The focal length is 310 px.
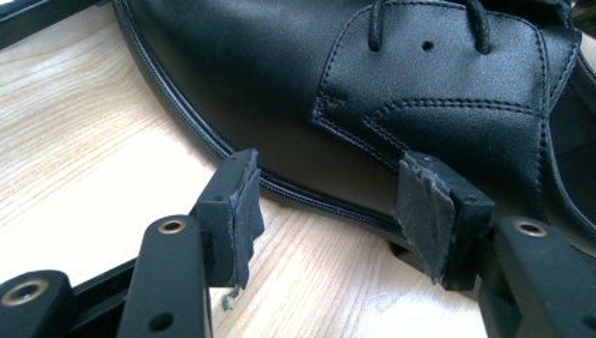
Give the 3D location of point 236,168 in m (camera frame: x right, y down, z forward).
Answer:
(-0.018, 0.000, 0.090)

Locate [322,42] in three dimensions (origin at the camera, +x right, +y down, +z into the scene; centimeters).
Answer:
(0.9, -4.8, 11.5)

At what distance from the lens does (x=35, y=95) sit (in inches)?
5.76

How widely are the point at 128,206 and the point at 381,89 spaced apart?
0.391 ft

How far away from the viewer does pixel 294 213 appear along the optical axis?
0.516 feet

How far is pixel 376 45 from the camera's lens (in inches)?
4.33

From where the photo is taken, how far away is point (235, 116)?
0.14m

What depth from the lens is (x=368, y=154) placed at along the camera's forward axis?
100 mm

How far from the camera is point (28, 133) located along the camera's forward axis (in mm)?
139

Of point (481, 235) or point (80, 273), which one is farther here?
point (80, 273)

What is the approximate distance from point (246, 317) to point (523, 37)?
14.2cm

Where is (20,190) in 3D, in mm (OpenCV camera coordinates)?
(-118, 9, 128)

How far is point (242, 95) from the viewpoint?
12.9cm

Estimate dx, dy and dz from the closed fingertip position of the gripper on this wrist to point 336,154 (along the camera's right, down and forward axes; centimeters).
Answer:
(0.6, -0.8, 1.1)

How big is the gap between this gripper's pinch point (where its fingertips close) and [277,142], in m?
0.03

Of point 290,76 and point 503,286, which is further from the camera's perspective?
point 290,76

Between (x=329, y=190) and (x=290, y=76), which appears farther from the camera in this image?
(x=329, y=190)

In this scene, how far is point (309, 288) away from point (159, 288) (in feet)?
0.34

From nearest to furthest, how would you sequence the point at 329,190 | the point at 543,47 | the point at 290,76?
the point at 543,47, the point at 290,76, the point at 329,190

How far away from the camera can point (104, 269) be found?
125 mm

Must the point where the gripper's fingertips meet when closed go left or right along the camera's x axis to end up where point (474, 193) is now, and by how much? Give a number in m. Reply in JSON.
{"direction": "right", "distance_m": 0.033}

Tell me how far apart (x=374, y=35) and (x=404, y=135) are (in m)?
0.04

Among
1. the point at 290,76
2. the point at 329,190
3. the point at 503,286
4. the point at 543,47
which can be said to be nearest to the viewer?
the point at 503,286

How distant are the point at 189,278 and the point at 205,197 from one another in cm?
2.3

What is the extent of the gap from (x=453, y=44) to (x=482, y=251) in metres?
0.06

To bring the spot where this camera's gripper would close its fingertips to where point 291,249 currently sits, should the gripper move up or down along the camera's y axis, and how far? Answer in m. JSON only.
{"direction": "down", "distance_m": 0.037}

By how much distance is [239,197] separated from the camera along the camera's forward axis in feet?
0.26
